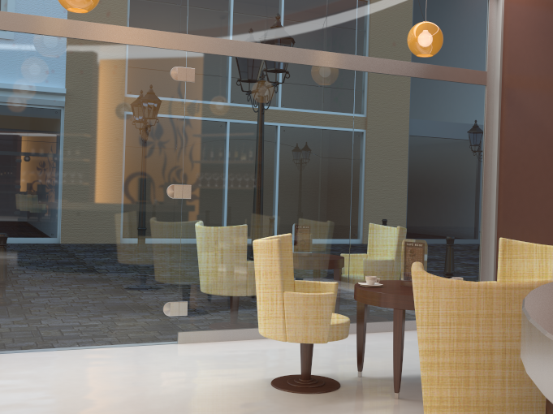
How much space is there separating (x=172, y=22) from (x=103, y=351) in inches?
109

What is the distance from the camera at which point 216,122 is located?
6.27 meters

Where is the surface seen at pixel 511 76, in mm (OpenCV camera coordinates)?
(2378, -1321, 7211)

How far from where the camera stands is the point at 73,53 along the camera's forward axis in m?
5.79

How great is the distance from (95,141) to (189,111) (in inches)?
32.8

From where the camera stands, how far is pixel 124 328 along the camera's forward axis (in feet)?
19.7

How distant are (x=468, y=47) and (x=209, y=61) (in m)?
2.77

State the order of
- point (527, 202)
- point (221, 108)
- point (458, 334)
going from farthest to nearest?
point (527, 202), point (221, 108), point (458, 334)

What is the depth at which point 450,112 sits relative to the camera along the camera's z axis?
721 cm

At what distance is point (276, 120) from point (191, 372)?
2.41m

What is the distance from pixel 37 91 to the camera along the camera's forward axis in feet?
18.7

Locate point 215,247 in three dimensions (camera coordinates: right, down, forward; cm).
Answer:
(-53, 35, 630)

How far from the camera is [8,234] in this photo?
18.5 feet

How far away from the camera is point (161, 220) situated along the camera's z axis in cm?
611

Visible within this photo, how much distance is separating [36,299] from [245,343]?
1.77 meters

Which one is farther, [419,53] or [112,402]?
[419,53]

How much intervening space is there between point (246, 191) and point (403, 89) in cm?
192

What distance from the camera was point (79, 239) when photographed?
5.85 metres

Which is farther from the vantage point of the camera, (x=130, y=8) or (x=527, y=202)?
(x=527, y=202)

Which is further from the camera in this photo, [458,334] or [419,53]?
[419,53]

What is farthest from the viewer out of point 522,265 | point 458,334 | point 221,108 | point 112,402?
point 221,108

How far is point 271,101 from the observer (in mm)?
6461

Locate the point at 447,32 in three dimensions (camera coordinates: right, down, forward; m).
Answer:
(1.72, -1.75, 7.18)
